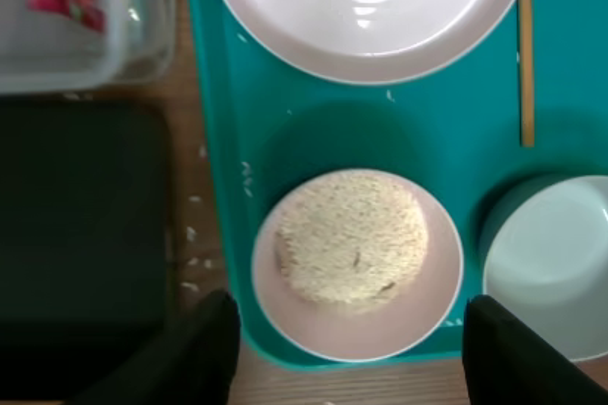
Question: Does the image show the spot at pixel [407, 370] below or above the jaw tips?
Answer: below

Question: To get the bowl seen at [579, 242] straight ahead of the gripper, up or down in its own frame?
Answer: down

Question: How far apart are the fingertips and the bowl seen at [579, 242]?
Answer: ~27.8 cm

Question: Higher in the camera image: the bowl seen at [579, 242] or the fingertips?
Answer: the bowl seen at [579, 242]

